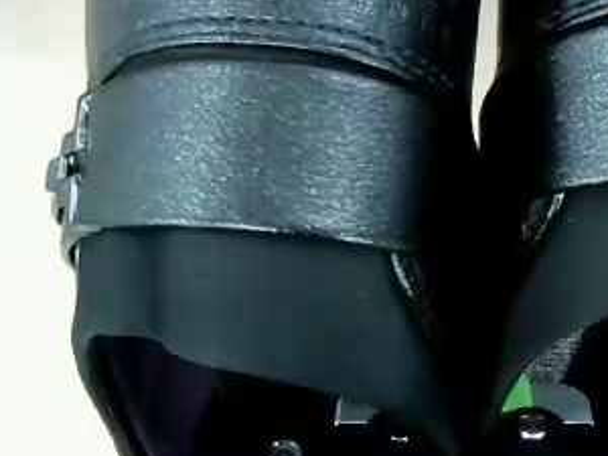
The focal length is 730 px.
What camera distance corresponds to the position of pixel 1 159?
0.401 meters

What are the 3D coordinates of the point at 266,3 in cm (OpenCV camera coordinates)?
(-0.6, -3.0, 9.5)

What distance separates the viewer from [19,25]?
38.1cm

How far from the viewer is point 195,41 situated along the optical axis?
0.098 m

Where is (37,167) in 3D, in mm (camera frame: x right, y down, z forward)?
(-151, -31, 397)

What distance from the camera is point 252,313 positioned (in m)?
0.095

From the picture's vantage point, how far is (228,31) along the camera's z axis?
3.79 inches

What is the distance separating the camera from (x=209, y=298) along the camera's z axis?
0.316 ft

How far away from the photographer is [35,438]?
44.3 cm

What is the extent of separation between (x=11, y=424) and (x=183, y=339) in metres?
0.405

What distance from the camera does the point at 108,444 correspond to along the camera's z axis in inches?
17.05

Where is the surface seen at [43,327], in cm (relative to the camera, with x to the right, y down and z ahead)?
(-15.7, 6.1, 42.1)

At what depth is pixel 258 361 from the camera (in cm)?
9.6
